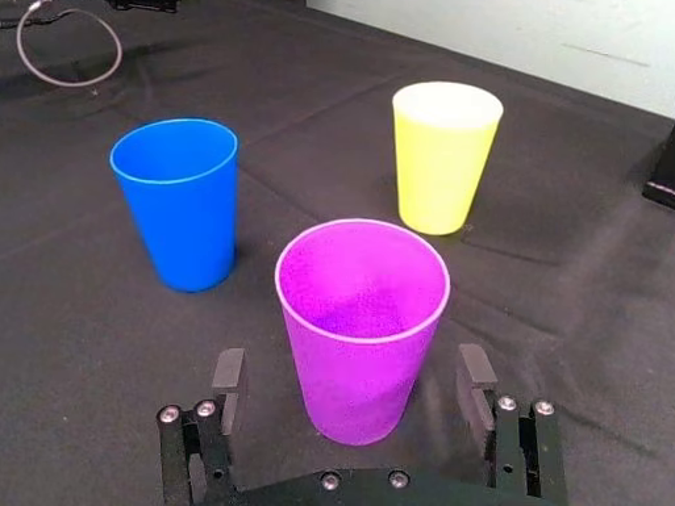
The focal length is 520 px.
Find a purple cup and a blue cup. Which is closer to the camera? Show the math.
Purple cup: at (361, 283), depth ≈ 23.0 cm
Blue cup: at (174, 167), depth ≈ 30.0 cm
Compare the depths: 23.0 < 30.0
Closer to the camera: purple cup
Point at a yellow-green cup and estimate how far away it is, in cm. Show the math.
Location: (432, 197)
Opposite edges: (448, 82), (448, 233)
Apparent size = 233 - 82 = 151 px
Real size ≈ 9.6 cm
Depth = focal length * real size / apparent size = 520 * 9.6 / 151 = 33.1 cm
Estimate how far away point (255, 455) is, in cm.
21.7
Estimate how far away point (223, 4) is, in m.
0.761
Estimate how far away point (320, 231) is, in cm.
21.1
